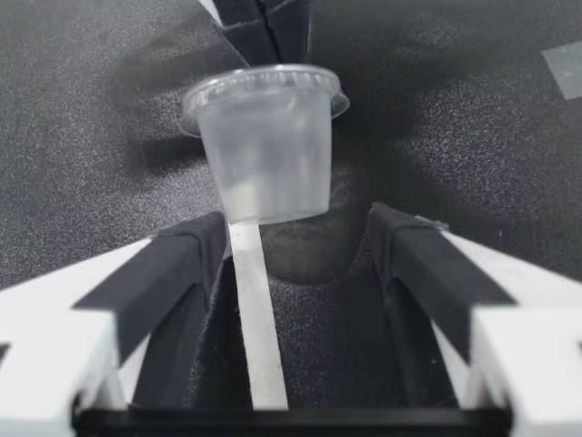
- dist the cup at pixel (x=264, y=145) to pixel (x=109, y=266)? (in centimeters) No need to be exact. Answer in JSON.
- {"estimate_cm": 5}
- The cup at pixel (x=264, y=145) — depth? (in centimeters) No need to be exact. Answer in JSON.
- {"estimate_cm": 13}
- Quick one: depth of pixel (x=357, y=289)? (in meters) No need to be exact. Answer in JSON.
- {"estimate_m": 0.16}
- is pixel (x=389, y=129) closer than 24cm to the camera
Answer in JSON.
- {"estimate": true}
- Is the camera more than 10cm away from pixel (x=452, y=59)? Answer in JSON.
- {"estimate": true}
